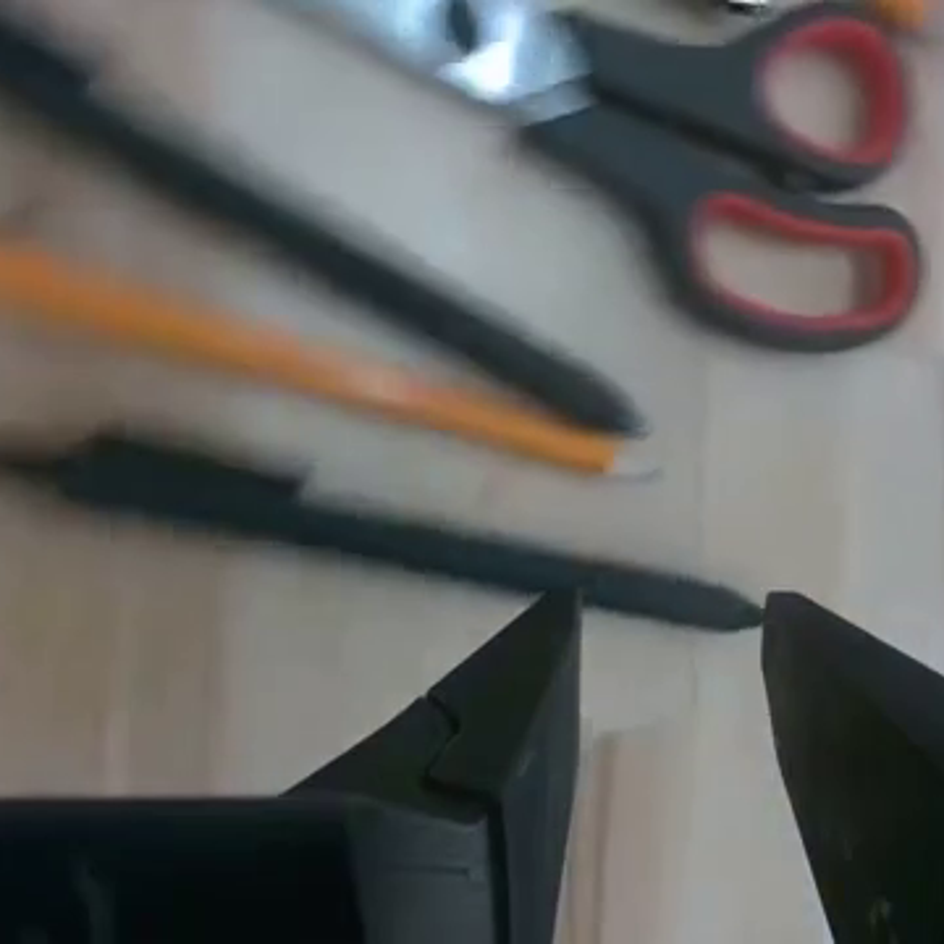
<question>Turning the photo upside down by flipping it top to bottom, on which side would the scissors appear, left or right?
[A] left
[B] right</question>
<answer>[B] right</answer>
<question>To hold on to the scissors for as long as possible while panning, which way should the camera go, left or right?
[A] left
[B] right</question>
<answer>[B] right</answer>
